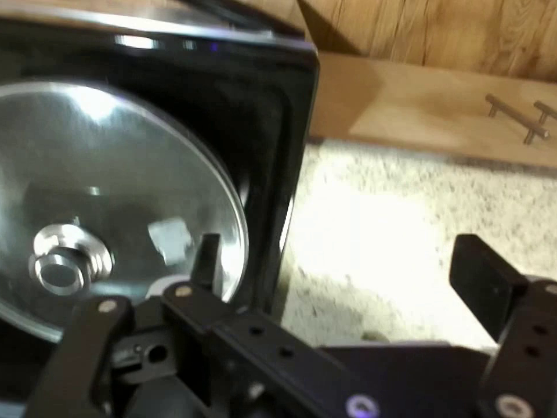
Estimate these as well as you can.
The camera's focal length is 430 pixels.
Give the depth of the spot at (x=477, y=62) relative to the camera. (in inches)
50.3 inches.
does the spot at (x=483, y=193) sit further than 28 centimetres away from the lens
Yes.
